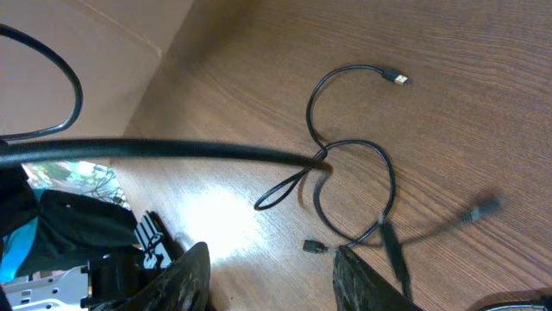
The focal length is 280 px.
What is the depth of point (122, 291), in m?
0.41
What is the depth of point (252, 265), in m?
0.44
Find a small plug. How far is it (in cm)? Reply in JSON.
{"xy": [392, 76], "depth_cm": 38.3}
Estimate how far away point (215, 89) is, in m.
0.64
